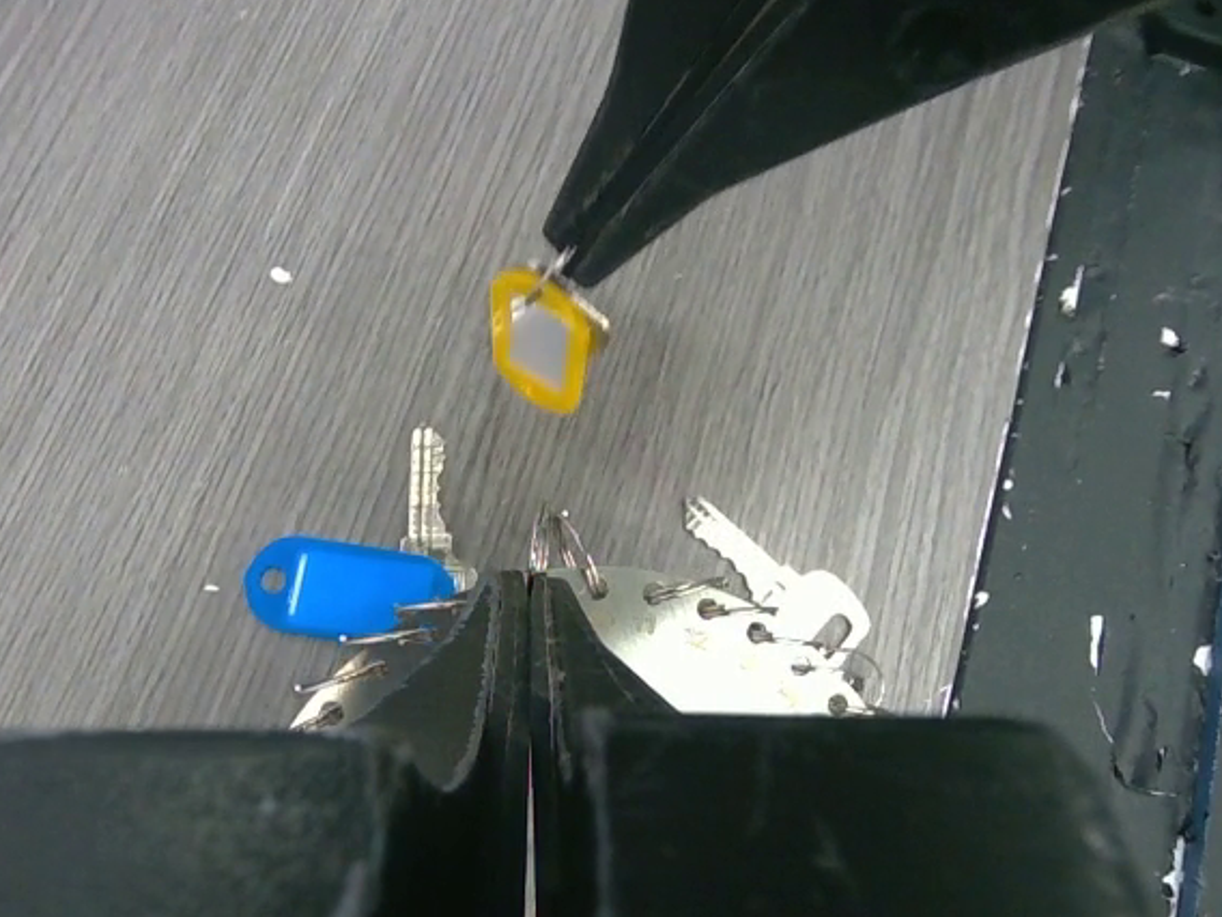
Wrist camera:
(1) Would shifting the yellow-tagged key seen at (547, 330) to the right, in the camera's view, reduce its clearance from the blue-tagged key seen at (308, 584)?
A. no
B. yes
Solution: A
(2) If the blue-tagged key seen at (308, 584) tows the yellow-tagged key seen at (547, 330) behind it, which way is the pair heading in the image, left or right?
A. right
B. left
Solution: B
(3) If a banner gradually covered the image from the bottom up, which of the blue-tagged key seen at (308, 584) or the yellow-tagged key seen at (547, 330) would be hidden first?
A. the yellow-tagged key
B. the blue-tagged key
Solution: B
